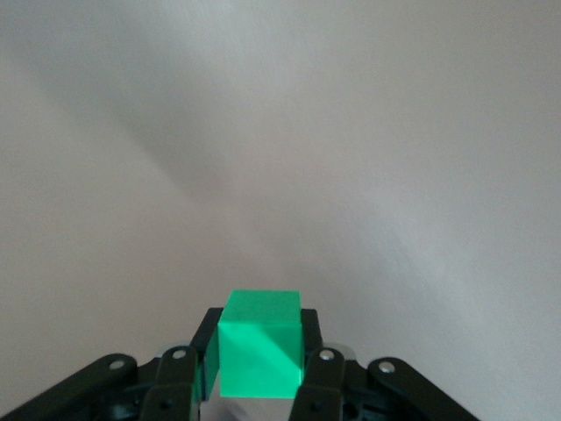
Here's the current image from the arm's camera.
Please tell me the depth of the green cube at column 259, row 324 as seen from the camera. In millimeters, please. About 134 millimeters.
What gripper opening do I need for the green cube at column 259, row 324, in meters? I'd say 0.033 meters.
